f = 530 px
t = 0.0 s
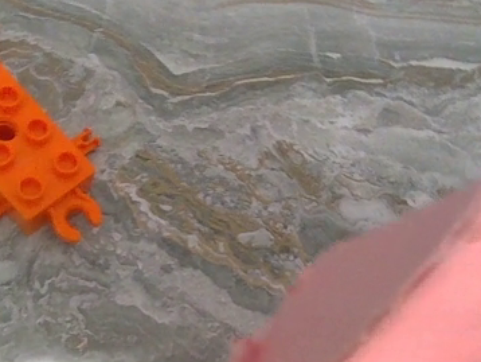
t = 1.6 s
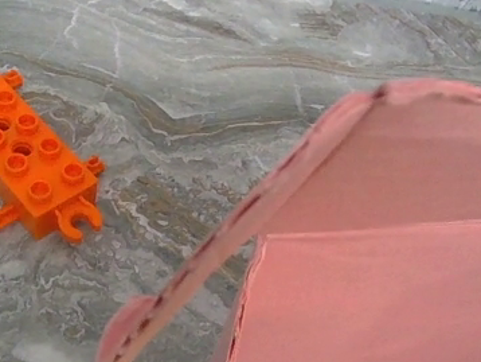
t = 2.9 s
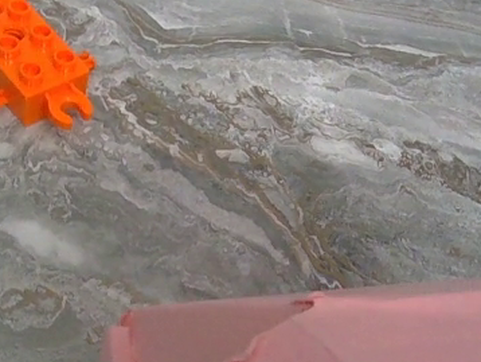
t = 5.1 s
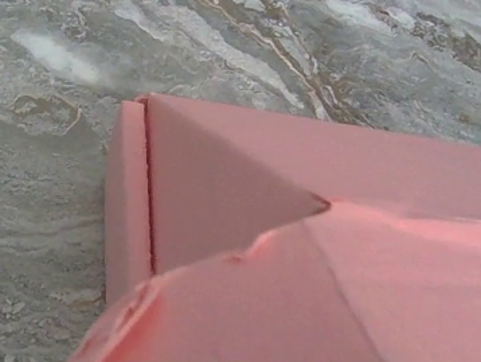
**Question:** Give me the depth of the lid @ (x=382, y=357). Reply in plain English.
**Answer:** The lid @ (x=382, y=357) has a depth from the camera of 4.9 cm.

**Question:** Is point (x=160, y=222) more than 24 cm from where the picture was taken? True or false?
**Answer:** False.

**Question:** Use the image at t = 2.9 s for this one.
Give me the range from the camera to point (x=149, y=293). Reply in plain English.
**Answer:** Along the camera's viewing axis, point (x=149, y=293) is 19.9 cm out.

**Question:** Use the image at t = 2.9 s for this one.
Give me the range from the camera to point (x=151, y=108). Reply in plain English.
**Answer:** In camera coordinates, point (x=151, y=108) has a depth of 25.1 cm.

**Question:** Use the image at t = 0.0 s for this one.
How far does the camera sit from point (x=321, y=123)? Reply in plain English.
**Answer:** The camera is separated from point (x=321, y=123) by 26.5 cm.

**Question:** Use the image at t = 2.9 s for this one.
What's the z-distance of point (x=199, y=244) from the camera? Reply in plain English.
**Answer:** Point (x=199, y=244) has a depth from the camera of 21.9 cm.

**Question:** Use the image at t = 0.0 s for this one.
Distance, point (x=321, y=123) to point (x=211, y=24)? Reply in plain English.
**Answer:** The Euclidean distance from point (x=321, y=123) to point (x=211, y=24) measures 7.2 cm.

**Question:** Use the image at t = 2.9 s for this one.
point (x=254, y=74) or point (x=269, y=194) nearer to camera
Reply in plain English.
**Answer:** Of point (x=254, y=74) and point (x=269, y=194), the shallower in depth is point (x=269, y=194).

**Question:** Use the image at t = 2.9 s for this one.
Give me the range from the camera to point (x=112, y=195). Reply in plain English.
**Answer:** Measured from the camera, point (x=112, y=195) is 21.7 cm away.

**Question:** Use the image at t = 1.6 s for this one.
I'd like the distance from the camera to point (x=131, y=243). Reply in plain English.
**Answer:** The camera is separated from point (x=131, y=243) by 23.0 cm.

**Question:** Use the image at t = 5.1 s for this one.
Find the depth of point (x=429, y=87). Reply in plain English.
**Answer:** The distance between the lens and point (x=429, y=87) is 27.4 cm.

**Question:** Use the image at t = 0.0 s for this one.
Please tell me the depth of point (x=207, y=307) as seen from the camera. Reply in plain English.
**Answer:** The estimated depth of point (x=207, y=307) from the camera is 20.8 cm.

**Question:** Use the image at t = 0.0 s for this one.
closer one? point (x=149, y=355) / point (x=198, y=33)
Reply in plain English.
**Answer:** Depth-wise, of point (x=149, y=355) and point (x=198, y=33), the nearer is point (x=149, y=355).

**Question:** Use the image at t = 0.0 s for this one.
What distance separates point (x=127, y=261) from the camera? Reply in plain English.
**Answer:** The distance between the lens and point (x=127, y=261) is 20.3 cm.

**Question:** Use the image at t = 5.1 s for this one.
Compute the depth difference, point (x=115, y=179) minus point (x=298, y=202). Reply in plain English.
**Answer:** Relative to the camera, point (x=115, y=179) is deeper than point (x=298, y=202) by 7.6 cm.

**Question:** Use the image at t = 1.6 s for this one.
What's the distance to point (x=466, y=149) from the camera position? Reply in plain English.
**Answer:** The camera sees point (x=466, y=149) at a depth of 7.7 cm.

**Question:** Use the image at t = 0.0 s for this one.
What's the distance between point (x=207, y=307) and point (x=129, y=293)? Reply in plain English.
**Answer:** In the real scene, point (x=207, y=307) and point (x=129, y=293) are separated by 3.2 cm, point to point.

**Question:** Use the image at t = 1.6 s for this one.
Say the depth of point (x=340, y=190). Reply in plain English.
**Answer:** Along the camera's viewing axis, point (x=340, y=190) is 7.9 cm out.

